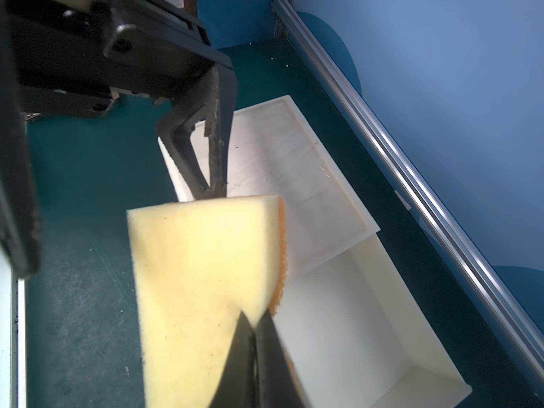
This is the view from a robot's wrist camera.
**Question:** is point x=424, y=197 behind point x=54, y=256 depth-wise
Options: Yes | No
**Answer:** Yes

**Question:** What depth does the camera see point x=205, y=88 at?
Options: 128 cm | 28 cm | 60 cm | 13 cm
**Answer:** 13 cm

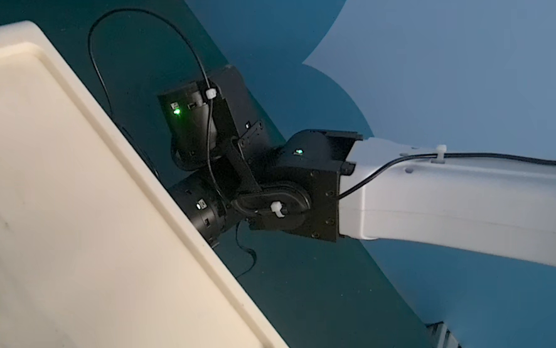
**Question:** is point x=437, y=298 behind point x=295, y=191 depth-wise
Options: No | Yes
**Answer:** Yes

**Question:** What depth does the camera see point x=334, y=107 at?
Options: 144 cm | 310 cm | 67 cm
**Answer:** 67 cm

